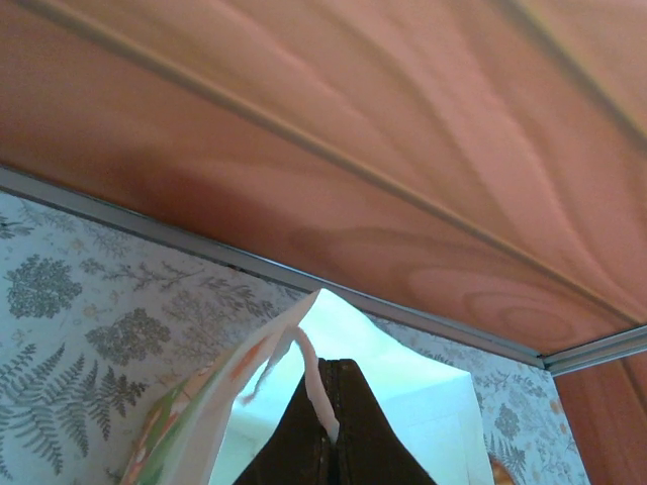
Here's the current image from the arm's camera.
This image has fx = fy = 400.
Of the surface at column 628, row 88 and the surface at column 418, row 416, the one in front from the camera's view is the surface at column 418, row 416.
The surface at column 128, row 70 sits 13.0 inches from the camera.
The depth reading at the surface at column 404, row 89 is 13.9 inches.
